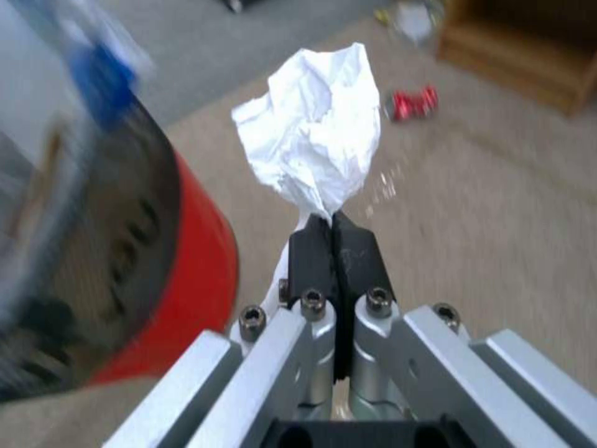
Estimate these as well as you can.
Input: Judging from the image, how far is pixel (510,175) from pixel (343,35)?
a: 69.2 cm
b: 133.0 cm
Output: a
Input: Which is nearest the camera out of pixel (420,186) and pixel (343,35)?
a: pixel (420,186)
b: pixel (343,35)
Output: a
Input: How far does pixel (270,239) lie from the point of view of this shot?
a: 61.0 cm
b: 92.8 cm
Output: a
